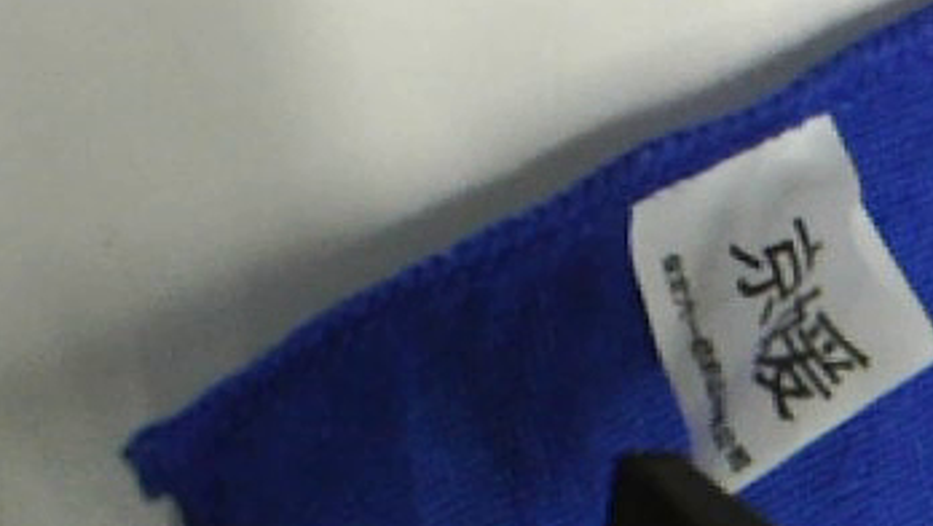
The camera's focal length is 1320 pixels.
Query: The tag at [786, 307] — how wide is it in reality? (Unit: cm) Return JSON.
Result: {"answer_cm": 2.5}
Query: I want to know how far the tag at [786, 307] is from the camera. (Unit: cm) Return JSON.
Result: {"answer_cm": 13.4}
